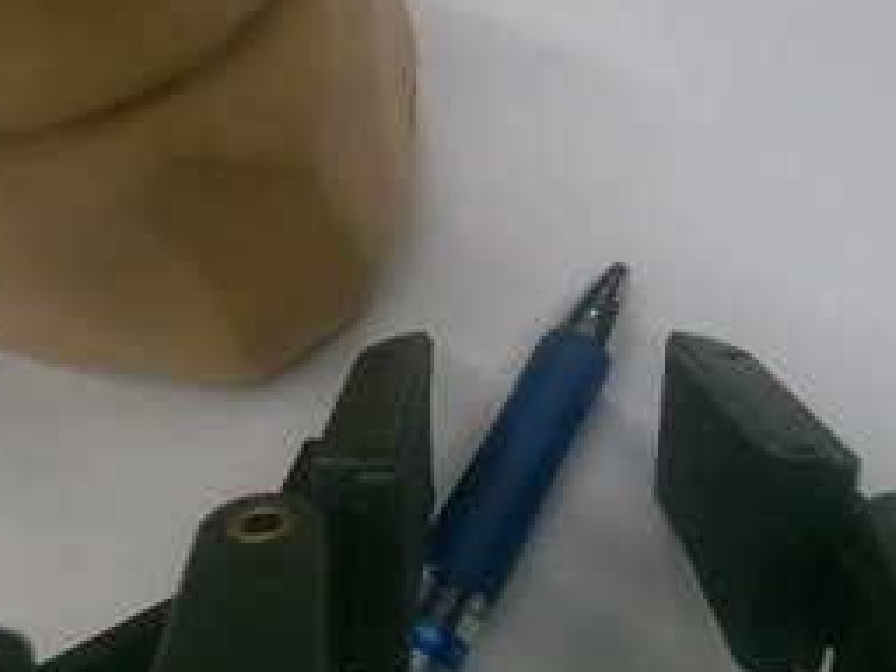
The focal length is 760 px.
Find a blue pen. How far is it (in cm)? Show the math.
Pixel: (484, 526)
Edges: (448, 498), (526, 537)
Apparent size = √((526 - 448)² + (537 - 498)²) = 87 px
Real size ≈ 1.1 cm
Depth = focal length · real size / apparent size = 760 · 1.1 / 87 = 9.6 cm
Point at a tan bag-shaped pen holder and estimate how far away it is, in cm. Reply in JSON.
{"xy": [92, 110], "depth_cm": 6.3}
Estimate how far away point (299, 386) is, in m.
0.116
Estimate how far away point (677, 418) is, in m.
0.087
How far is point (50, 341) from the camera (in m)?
0.099
